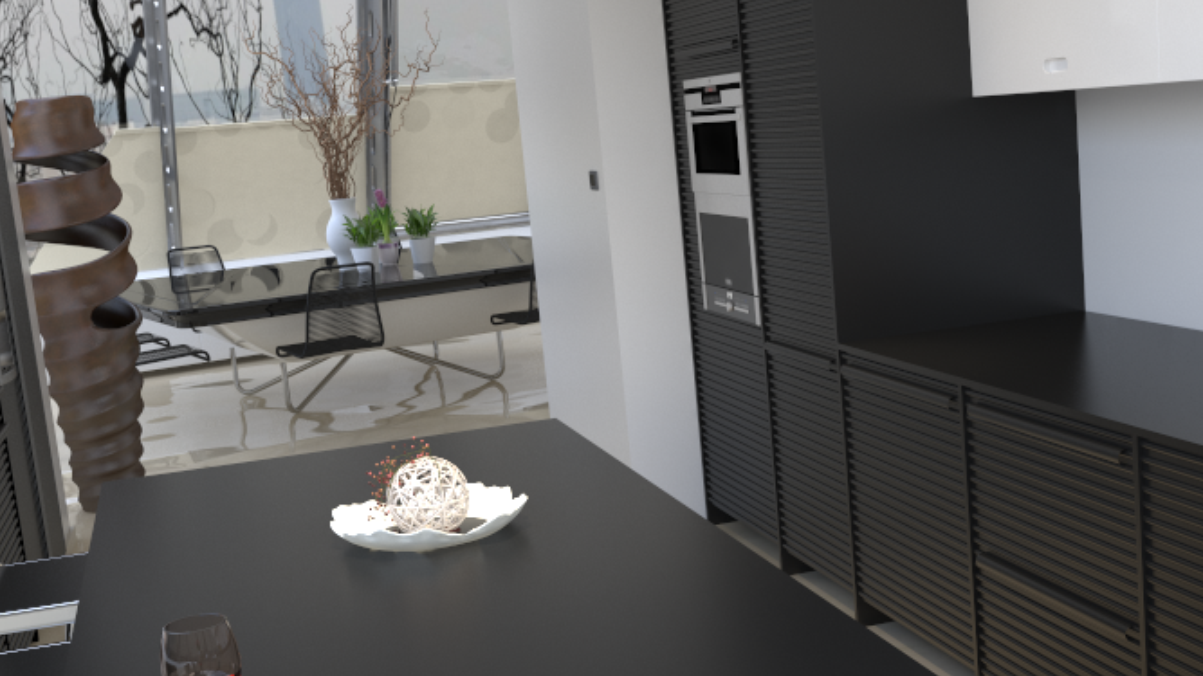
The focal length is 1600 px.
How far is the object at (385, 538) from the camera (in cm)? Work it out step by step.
Edge pixels: (332, 529), (528, 496)
Physical span ~ 34.7 cm
Span in the image = sqrt((528 - 332)**2 + (529 - 496)**2) = 199 px
Depth = focal length * physical span / span in the image = 1600 * 34.7 / 199 = 279.0 cm
